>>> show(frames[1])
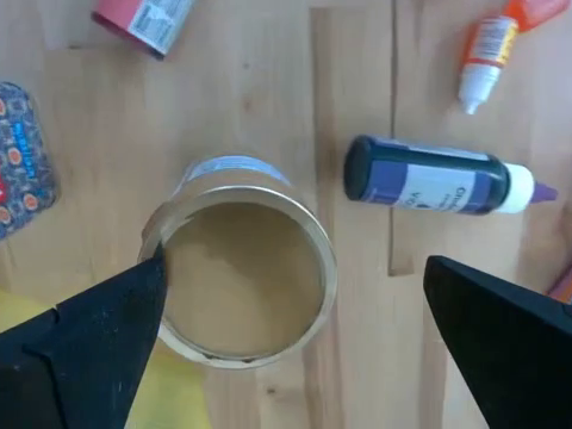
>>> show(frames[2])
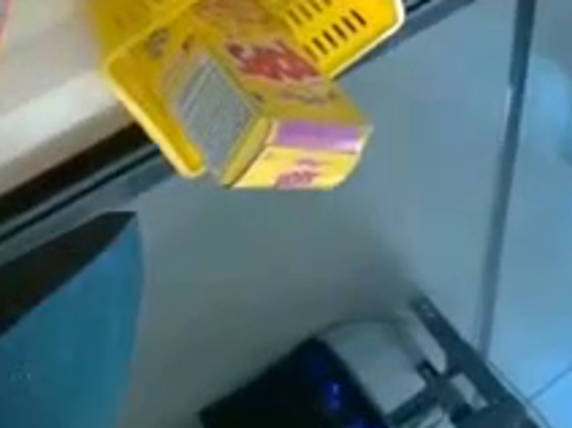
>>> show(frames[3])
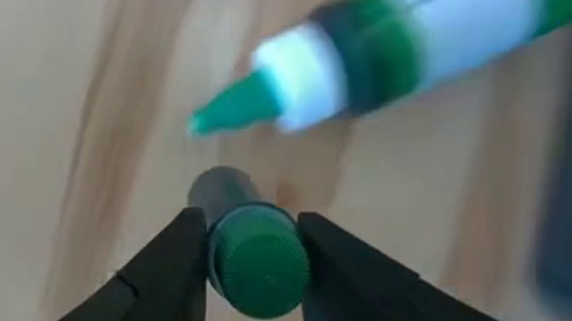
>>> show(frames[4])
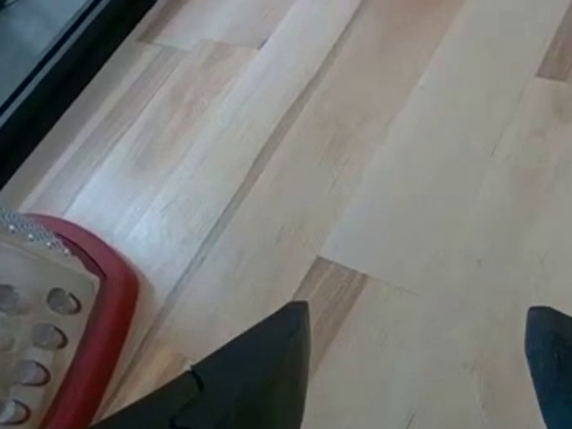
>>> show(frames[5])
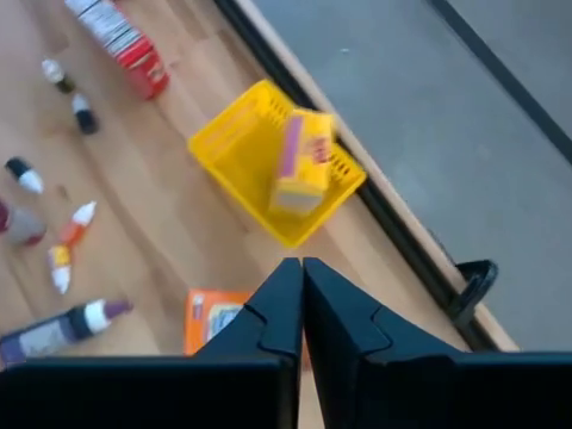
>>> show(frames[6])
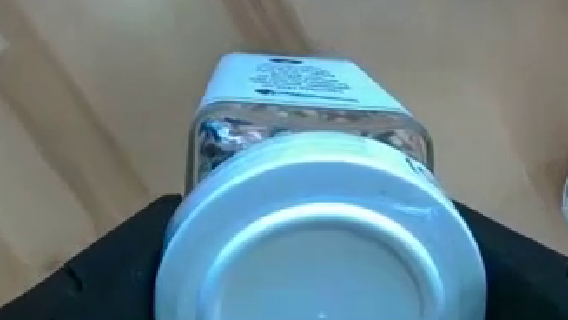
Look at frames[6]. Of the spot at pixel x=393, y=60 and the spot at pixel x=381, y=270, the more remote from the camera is the spot at pixel x=393, y=60.
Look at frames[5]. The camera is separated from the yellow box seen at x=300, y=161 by 31.8 centimetres.
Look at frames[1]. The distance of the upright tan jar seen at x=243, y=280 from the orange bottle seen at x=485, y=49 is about 17.6 centimetres.
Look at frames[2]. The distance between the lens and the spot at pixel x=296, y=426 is 277.2 centimetres.
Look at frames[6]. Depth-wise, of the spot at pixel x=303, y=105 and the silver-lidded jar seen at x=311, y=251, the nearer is the silver-lidded jar seen at x=311, y=251.
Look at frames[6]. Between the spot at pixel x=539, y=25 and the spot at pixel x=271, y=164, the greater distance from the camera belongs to the spot at pixel x=539, y=25.
